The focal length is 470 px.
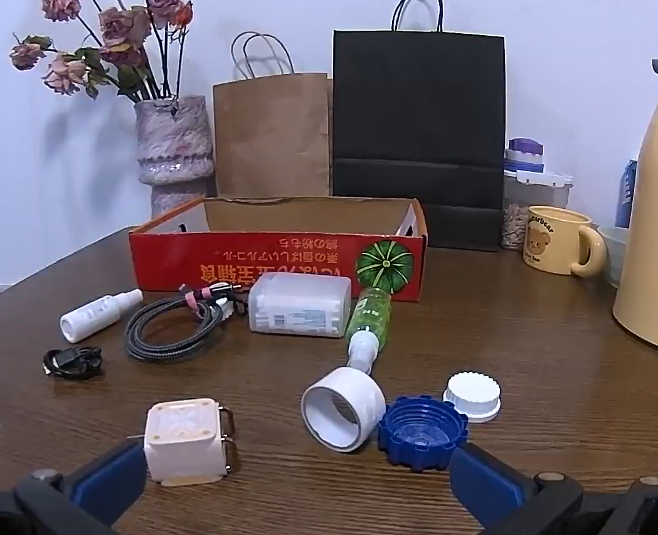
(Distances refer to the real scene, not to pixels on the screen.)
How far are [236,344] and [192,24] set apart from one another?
670mm

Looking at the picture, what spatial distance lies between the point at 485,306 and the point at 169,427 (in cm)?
36.0

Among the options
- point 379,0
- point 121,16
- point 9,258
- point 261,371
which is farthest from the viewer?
point 9,258

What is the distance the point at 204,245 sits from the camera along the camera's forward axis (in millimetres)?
494

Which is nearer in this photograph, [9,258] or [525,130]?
[525,130]

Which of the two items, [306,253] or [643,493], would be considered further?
[306,253]

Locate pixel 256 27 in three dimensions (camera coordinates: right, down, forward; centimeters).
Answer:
(-12.2, -43.6, 75.4)

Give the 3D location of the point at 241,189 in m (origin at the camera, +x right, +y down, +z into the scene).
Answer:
(-0.148, -0.136, 0.791)

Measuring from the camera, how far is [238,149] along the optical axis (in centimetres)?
77.4

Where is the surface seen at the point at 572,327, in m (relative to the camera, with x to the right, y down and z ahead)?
(0.252, 0.054, 0.432)

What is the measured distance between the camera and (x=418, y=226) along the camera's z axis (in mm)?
530

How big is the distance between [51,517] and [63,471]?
0.23 m

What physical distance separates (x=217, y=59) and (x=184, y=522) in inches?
30.98

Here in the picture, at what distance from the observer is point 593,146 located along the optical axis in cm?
71.1

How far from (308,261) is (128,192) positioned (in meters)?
0.59

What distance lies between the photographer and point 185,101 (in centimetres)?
71.1

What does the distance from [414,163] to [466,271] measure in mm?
187

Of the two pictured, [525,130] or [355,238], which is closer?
[355,238]

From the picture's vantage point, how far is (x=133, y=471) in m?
0.10

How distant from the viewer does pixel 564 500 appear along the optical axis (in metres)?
0.07

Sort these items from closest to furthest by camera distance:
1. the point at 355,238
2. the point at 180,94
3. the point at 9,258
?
1. the point at 355,238
2. the point at 180,94
3. the point at 9,258

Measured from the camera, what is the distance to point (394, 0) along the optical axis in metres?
0.70

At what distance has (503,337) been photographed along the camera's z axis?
411 mm
